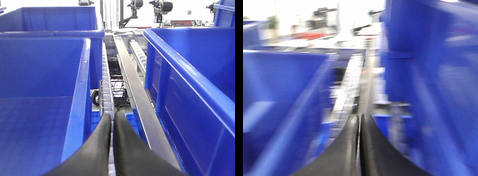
The distance from the camera to the surface at (47, 68) comes out to 43.0 centimetres.
The blue crate near (78, 106) appears at a camera distance of 19.6 centimetres.
The difference in camera distance, the surface at (142, 57) minus the roller track near (107, 88), is 23.5 centimetres.
Seen from the camera, the steel rail near (137, 99) lies further off than the surface at (182, 124) by about 7.6 centimetres.
Comparing how far the surface at (12, 128) and the surface at (86, 15) are from the camera, the nearer is the surface at (12, 128).
